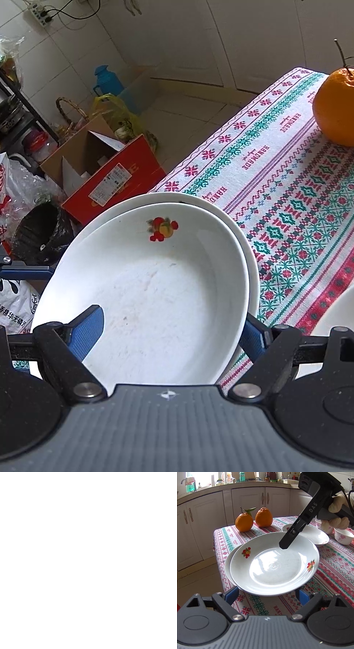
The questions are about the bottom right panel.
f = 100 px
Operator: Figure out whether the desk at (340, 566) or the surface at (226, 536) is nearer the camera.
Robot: desk at (340, 566)
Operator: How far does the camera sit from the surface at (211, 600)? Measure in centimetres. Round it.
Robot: 8
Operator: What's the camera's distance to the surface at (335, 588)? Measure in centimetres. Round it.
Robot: 18
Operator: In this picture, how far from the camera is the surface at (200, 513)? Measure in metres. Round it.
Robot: 0.74
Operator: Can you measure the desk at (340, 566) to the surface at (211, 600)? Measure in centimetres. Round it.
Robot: 32
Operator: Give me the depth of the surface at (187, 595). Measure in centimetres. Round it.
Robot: 76
